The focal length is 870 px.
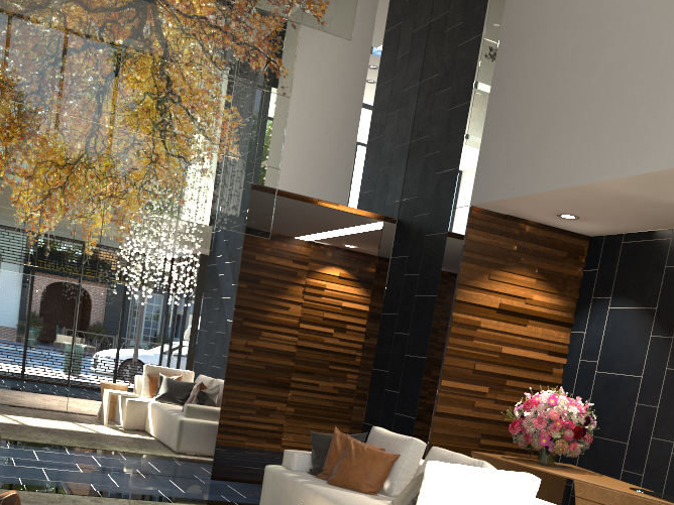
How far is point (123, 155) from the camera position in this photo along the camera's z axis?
7140 mm

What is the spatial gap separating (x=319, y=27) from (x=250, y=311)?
14.9 feet

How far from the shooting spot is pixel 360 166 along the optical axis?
352 inches

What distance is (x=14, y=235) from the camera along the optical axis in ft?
22.2

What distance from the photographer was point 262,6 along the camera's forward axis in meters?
7.65

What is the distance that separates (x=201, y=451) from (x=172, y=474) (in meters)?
0.36

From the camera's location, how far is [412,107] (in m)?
9.19

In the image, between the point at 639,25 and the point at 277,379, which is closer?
the point at 639,25

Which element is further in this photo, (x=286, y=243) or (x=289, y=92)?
(x=286, y=243)

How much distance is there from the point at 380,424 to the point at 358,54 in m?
3.47

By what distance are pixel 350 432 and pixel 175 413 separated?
1980mm

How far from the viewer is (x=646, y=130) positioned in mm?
5993

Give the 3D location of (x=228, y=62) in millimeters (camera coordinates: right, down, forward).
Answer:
(-853, -1426, 7514)

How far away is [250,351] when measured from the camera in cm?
1143

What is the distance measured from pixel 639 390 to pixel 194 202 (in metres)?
3.95

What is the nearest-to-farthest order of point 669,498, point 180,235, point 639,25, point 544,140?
point 669,498, point 639,25, point 544,140, point 180,235

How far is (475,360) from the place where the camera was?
7.79 m

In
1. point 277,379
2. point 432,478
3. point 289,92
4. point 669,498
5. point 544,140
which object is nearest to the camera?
point 432,478

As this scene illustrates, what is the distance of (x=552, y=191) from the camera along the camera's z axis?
268 inches

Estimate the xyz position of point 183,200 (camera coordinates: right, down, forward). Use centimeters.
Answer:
(-122, -39, 730)

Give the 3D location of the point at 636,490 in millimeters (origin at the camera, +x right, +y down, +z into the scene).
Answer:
(2158, 1662, 6052)

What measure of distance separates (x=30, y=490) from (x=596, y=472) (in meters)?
4.71

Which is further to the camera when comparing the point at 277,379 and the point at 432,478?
the point at 277,379
